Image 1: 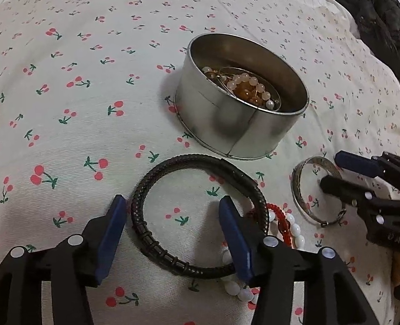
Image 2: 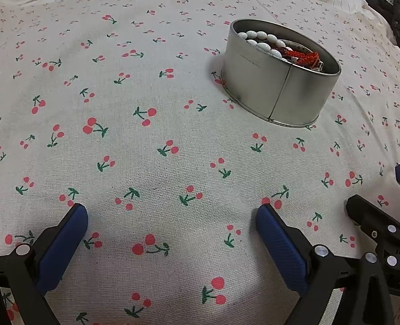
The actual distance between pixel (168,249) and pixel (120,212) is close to 3.1 cm.
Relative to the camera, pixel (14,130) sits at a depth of 11.0 cm.
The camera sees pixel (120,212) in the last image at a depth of 9.8 cm.
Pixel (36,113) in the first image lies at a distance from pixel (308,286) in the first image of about 18.7 cm.
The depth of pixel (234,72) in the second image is 14.1 cm.
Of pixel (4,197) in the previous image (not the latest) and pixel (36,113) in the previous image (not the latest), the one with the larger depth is pixel (36,113) in the previous image (not the latest).
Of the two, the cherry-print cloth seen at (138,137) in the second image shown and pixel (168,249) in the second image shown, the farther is the cherry-print cloth seen at (138,137) in the second image shown.
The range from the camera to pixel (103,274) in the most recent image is 8.0 cm.
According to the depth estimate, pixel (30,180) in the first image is 9.6 cm from the camera.
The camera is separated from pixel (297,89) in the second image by 12.1 cm.
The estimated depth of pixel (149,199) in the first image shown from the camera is 11.6 cm.
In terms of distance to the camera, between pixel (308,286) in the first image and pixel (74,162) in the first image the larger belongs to pixel (74,162) in the first image.
